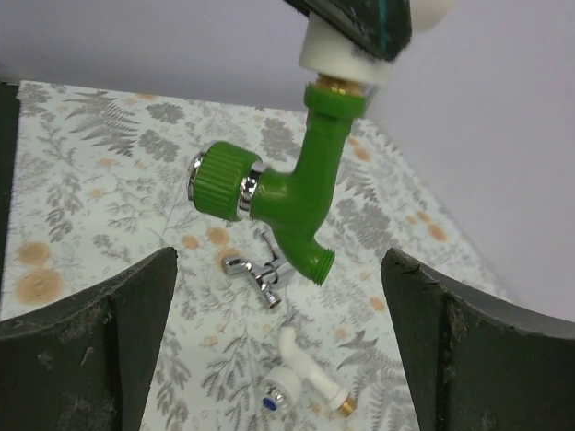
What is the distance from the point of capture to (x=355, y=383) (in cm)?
40.9

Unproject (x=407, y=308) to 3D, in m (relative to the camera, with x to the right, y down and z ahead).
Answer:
(0.040, 0.031, 0.120)

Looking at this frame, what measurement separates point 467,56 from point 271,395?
2.194 ft

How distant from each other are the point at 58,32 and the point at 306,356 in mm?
596

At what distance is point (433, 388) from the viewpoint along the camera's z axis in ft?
0.332

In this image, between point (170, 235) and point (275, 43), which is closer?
point (170, 235)

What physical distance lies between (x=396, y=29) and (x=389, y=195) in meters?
0.587

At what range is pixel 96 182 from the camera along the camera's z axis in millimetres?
456

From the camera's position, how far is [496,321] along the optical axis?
2.95 inches

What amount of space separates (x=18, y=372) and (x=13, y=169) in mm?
471

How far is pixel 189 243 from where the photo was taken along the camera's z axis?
0.450m

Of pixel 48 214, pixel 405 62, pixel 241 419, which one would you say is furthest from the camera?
pixel 405 62

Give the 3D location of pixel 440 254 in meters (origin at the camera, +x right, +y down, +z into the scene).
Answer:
(0.263, 0.068, 0.623)

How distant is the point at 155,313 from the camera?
12.4cm

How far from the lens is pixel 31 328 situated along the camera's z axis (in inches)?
2.86

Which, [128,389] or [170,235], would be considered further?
[170,235]

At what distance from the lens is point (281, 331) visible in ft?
1.308

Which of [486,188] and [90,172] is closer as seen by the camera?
[90,172]

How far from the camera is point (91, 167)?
0.470 m

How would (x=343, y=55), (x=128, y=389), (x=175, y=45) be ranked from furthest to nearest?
(x=175, y=45) → (x=343, y=55) → (x=128, y=389)

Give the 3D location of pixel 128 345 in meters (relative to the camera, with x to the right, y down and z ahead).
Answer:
(-0.046, 0.038, 0.103)

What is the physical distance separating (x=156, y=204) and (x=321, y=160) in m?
0.361

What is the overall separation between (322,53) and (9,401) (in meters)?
0.134
